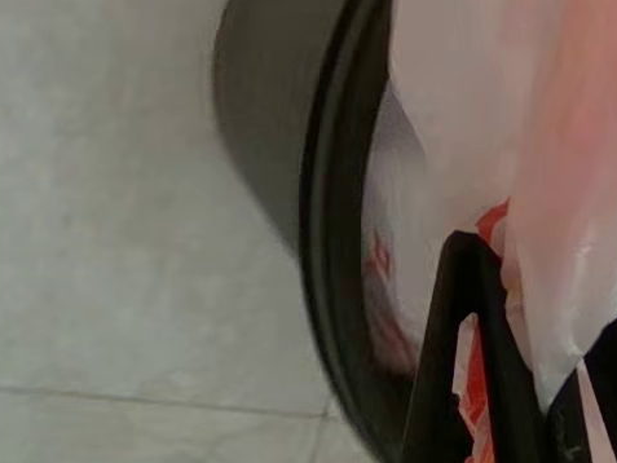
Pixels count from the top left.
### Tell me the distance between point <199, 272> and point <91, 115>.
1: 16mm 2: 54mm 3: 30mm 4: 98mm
4

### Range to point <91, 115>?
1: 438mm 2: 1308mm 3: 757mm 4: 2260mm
1

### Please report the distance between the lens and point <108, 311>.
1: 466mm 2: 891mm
1

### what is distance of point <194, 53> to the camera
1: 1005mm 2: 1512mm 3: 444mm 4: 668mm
3

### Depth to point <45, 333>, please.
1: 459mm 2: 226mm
1

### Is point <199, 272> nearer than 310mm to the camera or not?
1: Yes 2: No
2

